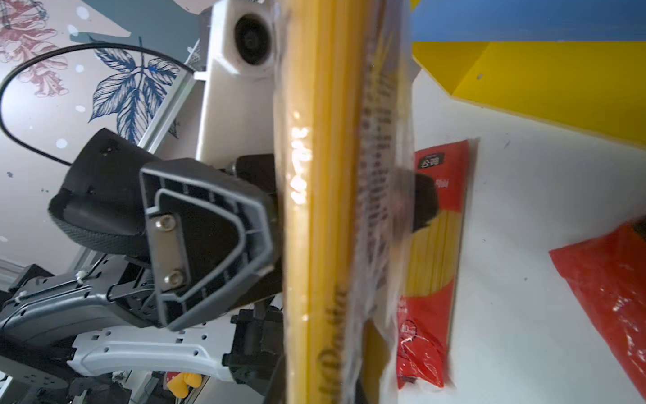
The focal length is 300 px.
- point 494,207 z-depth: 14.1 in.
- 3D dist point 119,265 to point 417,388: 12.8 in.
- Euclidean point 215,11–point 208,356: 13.7 in.
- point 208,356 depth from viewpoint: 14.2 in.
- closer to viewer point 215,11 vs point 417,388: Point 215,11.
